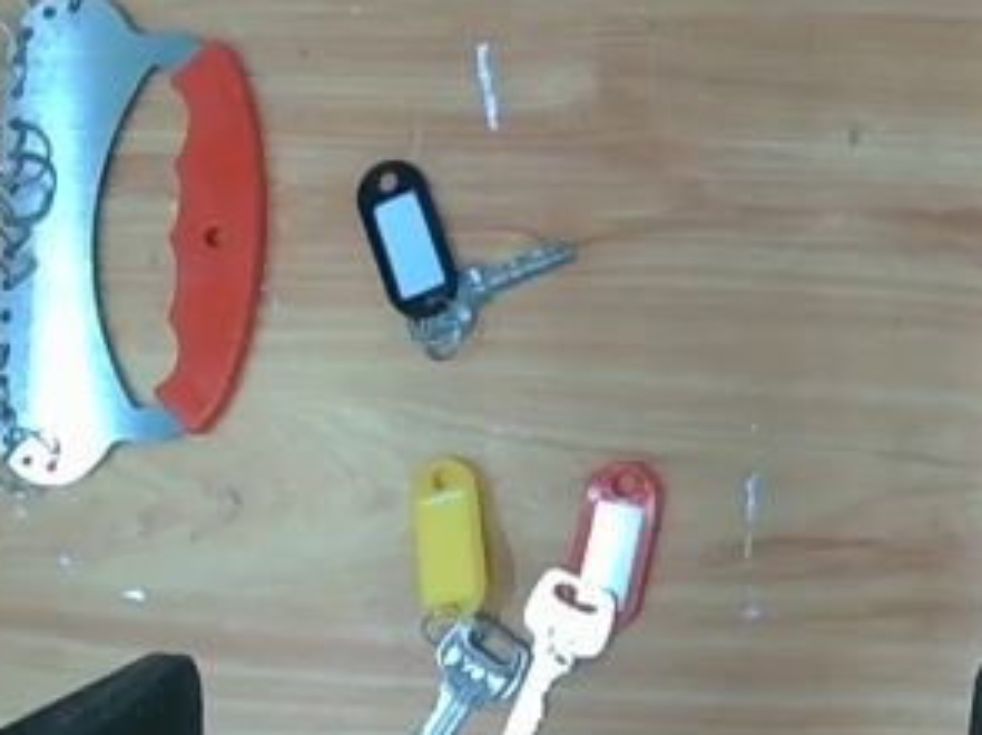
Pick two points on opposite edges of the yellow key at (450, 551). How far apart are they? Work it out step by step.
True size ≈ 4.7 cm
Endpoints: (440, 459), (458, 615)
Size in the image = √((458 - 440)² + (615 - 459)²) = 157 px
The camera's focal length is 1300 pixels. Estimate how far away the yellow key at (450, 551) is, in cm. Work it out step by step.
Distance from the camera = focal length · true size / size in the image = 1300 · 4.7 / 157 = 38.9 cm
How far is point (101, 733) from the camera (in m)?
0.123
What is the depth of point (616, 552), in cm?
37.0
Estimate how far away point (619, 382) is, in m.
0.373
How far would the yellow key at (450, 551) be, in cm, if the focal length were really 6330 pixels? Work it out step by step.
Distance from the camera = focal length · true size / size in the image = 6330 · 4.7 / 157 = 189.5 cm
